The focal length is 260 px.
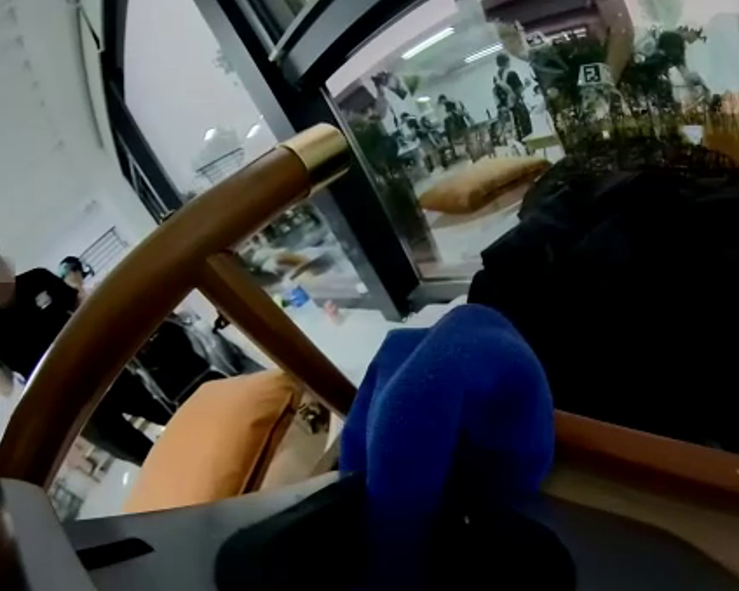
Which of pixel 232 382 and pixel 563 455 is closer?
pixel 563 455

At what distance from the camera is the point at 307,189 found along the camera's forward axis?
120 mm

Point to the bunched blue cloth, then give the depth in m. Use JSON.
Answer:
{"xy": [447, 424], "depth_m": 0.073}

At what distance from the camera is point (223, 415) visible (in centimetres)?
43.3

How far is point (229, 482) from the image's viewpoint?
322 millimetres

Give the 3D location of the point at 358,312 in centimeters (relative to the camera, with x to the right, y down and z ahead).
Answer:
(-3.8, 5.7, 87.3)

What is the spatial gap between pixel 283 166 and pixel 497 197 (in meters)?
1.070

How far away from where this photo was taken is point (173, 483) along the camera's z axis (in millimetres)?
335

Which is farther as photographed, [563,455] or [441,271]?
[441,271]

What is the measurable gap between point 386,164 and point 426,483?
698 millimetres

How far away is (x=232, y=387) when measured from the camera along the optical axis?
50.8 cm

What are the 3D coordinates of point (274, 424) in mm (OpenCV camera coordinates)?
(-172, 220, 418)

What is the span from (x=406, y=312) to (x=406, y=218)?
0.832 feet

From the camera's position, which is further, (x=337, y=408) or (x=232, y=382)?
(x=232, y=382)

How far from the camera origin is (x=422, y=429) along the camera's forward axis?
7.3cm

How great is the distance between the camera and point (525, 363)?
8.2 cm

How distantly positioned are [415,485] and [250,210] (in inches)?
4.65

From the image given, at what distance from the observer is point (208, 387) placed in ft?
1.838
